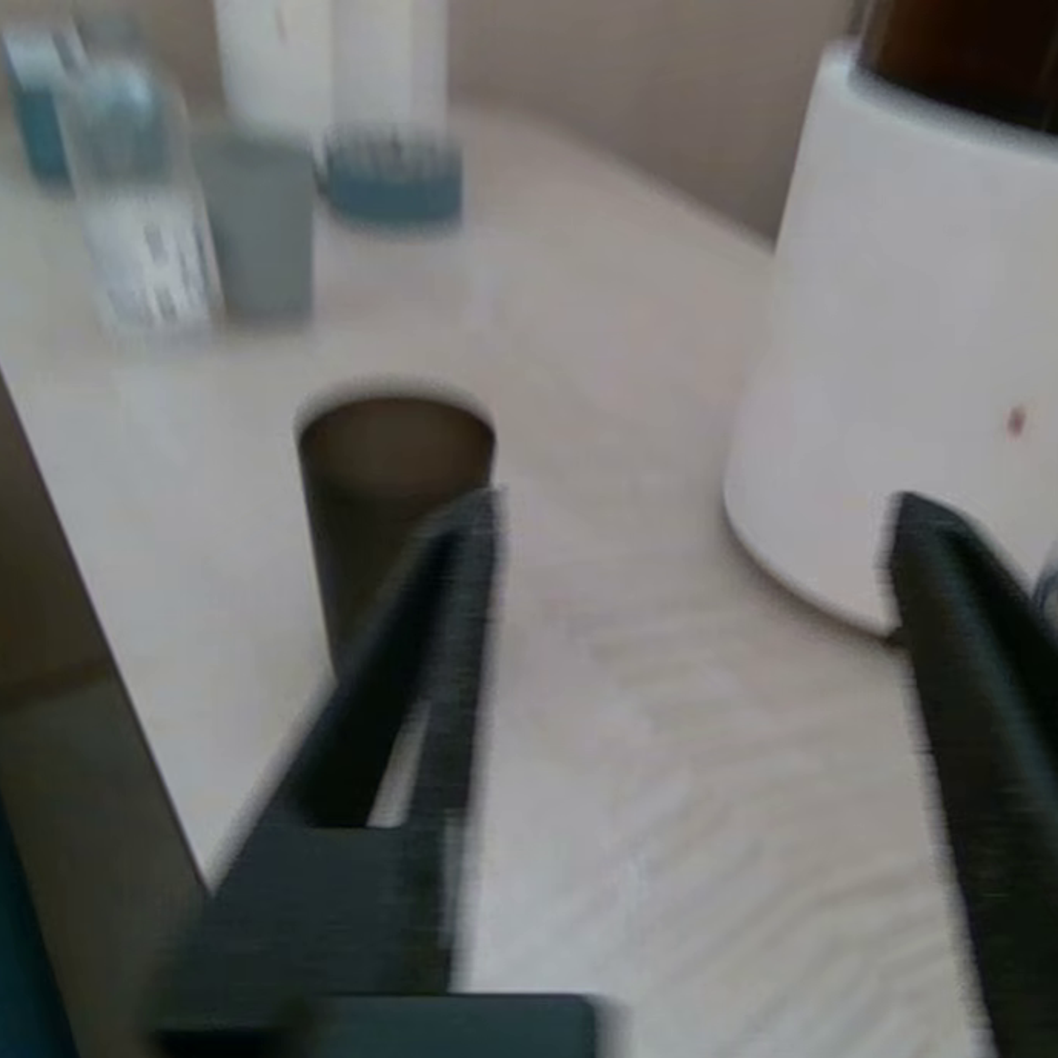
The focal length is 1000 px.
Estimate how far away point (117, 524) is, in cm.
51.6
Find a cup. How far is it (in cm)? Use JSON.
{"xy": [260, 171], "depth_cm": 66.4}
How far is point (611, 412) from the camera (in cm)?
67.5
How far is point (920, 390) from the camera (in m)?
0.421
